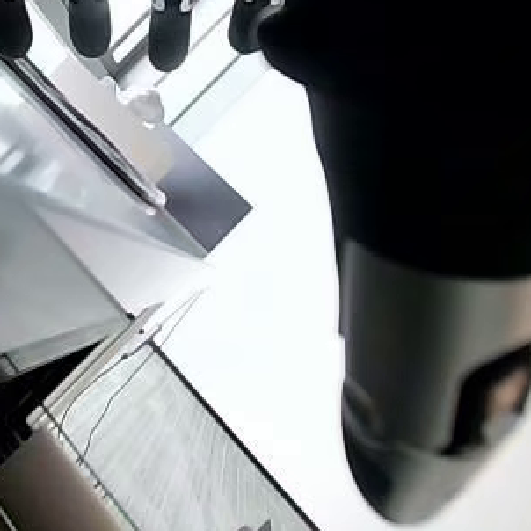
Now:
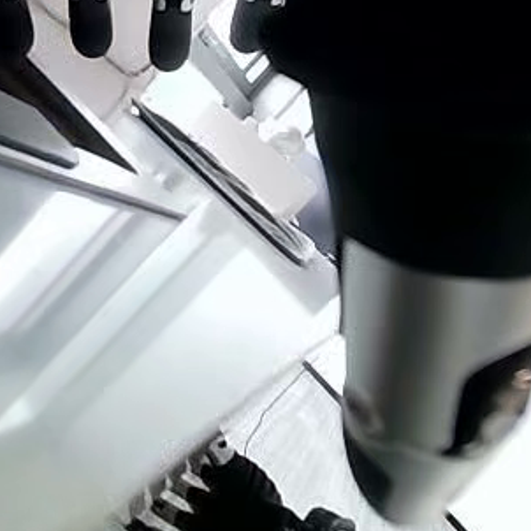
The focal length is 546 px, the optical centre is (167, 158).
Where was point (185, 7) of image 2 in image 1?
on the gripper
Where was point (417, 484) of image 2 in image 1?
on the gripper
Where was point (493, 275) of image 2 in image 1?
on the gripper
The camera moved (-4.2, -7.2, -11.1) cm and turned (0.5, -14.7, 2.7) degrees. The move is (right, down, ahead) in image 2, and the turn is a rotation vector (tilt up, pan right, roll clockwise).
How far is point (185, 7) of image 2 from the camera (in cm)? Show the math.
Match in image 1: it moves with the camera, so can't triangulate
Estimated depth ≈ 17.5 cm
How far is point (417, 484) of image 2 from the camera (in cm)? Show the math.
Match in image 1: it moves with the camera, so can't triangulate
Estimated depth ≈ 8.5 cm
